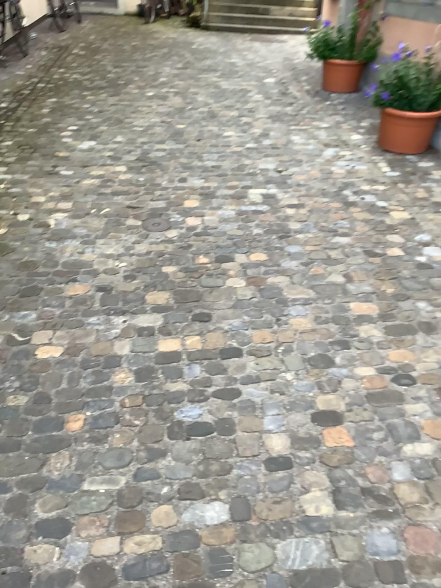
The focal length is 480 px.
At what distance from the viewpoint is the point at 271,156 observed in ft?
13.1

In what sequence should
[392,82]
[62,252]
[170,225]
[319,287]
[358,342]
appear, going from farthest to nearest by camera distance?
[392,82] → [170,225] → [62,252] → [319,287] → [358,342]

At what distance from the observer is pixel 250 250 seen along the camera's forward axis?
280 centimetres

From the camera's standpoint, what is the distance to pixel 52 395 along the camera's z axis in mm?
1895

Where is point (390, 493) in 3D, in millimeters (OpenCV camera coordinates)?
(560, 676, 1575)

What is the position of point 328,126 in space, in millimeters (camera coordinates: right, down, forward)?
(1060, -1571, 4684)

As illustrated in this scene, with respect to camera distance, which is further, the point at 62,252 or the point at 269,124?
the point at 269,124

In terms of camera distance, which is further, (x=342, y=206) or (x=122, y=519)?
(x=342, y=206)

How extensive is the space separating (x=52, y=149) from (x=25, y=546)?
336cm

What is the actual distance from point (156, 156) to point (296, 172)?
1.15m

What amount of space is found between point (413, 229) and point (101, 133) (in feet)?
9.36

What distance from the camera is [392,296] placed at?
8.09 ft

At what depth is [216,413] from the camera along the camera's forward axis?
6.05 ft

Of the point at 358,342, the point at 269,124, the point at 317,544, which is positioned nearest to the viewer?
the point at 317,544

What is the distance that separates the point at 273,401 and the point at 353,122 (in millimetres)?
3787

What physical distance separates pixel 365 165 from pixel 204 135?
4.75 feet

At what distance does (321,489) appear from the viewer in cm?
159

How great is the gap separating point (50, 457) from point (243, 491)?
2.23ft

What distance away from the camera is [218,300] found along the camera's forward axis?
2.41 metres

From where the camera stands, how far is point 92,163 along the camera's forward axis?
3.80 m

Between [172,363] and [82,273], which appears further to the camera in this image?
[82,273]

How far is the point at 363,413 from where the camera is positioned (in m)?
1.85

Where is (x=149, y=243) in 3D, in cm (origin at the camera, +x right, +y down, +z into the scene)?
(-41, -26, 283)
